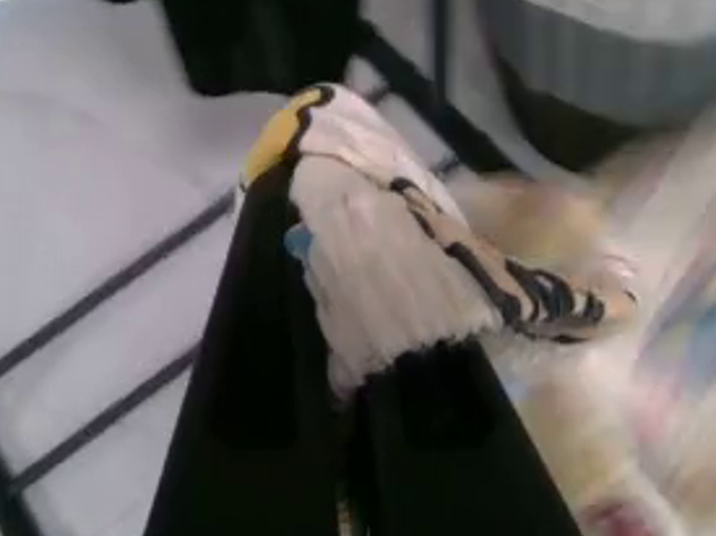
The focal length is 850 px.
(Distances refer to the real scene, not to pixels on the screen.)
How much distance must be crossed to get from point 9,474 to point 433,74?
2.264 ft

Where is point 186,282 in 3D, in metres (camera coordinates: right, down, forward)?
(-0.219, 0.018, 1.059)

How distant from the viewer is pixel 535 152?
43.15 inches

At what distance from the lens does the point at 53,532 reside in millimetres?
948

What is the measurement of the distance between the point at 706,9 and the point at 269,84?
37.5 cm

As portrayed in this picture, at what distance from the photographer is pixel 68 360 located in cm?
102.5

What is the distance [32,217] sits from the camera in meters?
1.102

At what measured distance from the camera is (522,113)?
3.413ft

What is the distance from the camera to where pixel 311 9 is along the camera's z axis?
0.634 metres

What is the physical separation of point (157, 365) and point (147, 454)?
106mm

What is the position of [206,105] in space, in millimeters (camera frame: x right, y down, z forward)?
(-211, -226, 1152)

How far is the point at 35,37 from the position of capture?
120.3 cm

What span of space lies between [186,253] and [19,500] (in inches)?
13.93

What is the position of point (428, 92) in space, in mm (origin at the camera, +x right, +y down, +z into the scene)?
(89, -233, 1131)

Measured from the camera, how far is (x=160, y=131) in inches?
45.06

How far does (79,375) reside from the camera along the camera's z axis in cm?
101.7

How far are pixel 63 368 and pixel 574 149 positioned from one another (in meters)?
0.666

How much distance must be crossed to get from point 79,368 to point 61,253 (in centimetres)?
16.1
